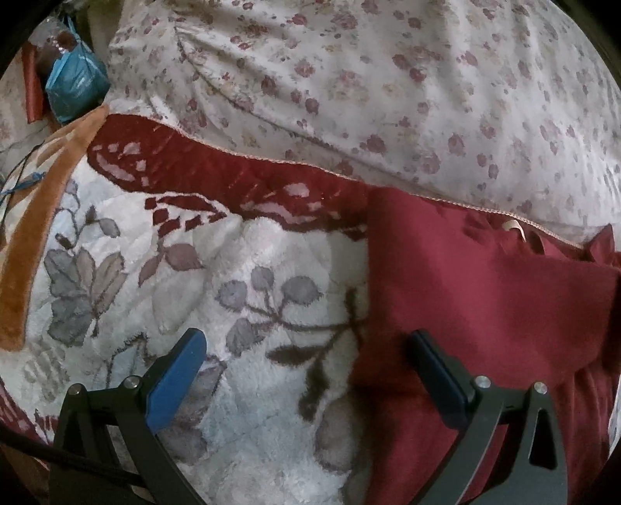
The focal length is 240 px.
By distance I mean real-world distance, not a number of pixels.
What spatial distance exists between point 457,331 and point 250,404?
129 mm

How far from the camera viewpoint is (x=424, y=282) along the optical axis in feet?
0.421

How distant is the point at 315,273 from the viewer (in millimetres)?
181

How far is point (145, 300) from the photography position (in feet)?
0.562

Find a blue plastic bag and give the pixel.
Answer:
(75, 86)

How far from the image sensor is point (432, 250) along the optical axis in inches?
5.53

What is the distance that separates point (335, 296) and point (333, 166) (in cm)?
20.5

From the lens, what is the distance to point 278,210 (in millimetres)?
221

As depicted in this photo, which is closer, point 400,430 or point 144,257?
point 400,430

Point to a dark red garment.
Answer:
(486, 286)

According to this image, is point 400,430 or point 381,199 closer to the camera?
point 400,430

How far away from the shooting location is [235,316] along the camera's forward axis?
0.152 m

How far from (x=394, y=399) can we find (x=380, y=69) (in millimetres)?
348

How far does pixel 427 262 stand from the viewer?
13.5 centimetres

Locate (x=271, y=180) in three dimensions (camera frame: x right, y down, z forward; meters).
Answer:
(-0.045, -0.099, 0.281)

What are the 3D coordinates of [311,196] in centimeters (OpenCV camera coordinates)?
(0.5, -7.0, 25.3)

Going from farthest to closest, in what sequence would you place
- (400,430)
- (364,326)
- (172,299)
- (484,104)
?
(484,104) > (172,299) > (364,326) > (400,430)

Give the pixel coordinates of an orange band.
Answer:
(35,233)

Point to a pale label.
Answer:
(514, 227)

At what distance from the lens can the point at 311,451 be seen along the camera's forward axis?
9.9cm

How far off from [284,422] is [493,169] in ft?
1.209
